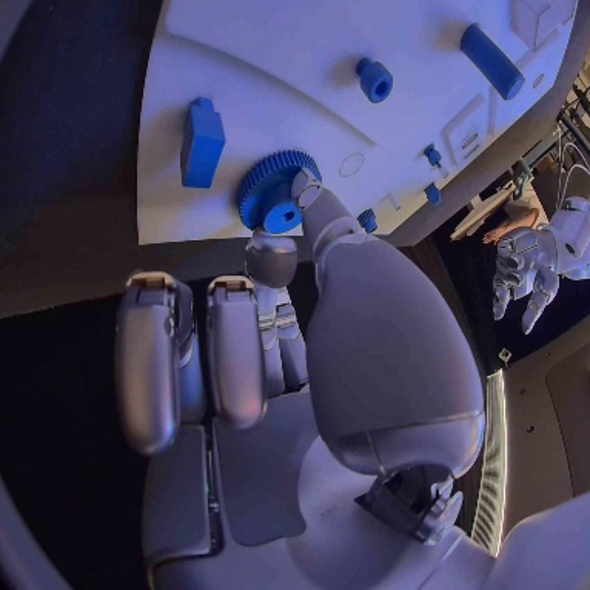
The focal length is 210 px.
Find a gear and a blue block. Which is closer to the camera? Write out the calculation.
Gear: at (274, 191), depth ≈ 11.9 cm
Blue block: at (201, 140), depth ≈ 5.9 cm
Comparison: 5.9 < 11.9
Answer: blue block
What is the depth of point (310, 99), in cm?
9.3
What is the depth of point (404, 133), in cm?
14.3
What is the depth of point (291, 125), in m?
0.103
